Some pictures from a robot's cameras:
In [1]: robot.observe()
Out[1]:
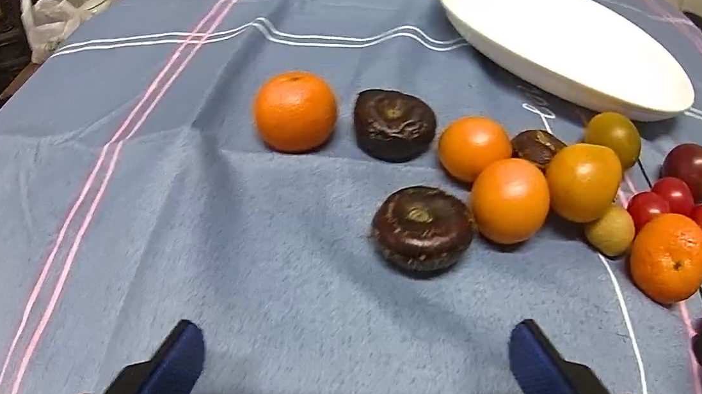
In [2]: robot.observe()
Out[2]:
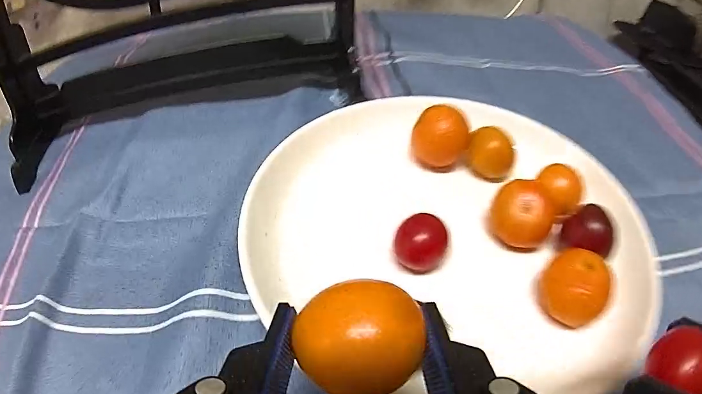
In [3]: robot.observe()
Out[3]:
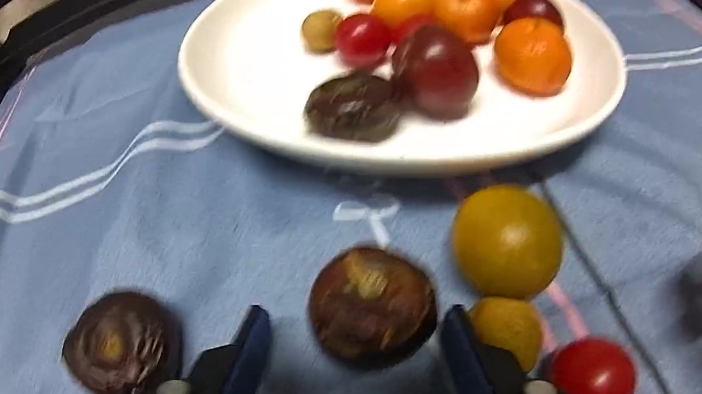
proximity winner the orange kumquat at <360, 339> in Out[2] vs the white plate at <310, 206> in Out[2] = orange kumquat
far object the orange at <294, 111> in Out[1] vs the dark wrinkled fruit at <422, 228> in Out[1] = orange
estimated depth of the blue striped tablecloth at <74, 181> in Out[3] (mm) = 186
